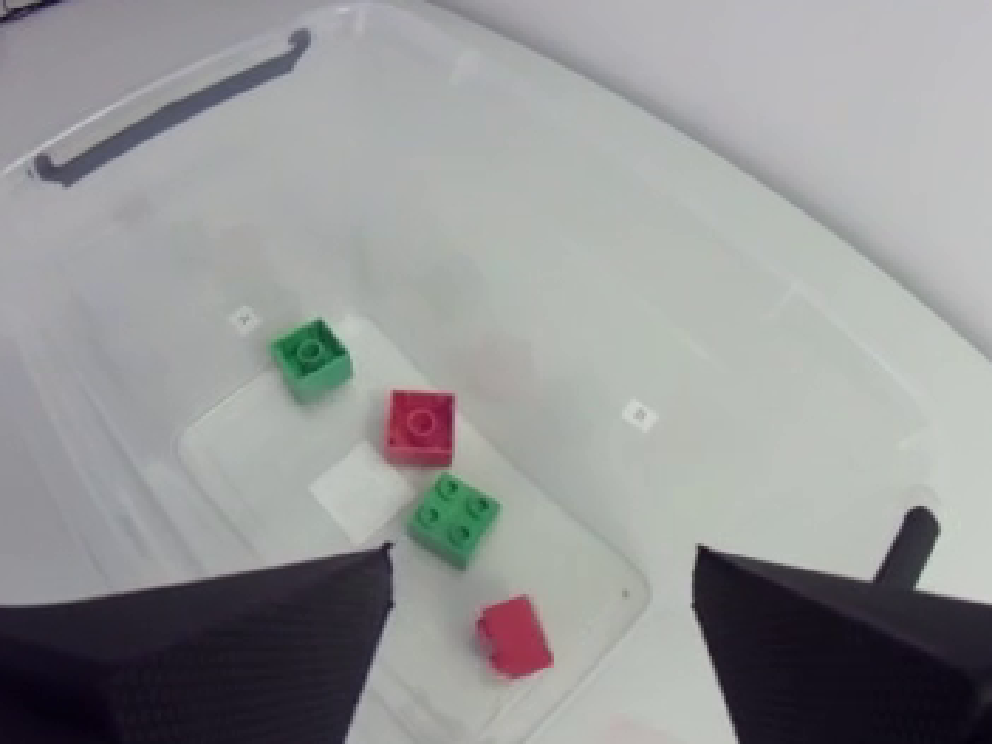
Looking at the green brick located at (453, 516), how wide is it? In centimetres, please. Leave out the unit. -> 3.2
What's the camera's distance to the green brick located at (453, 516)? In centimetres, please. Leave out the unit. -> 28.4
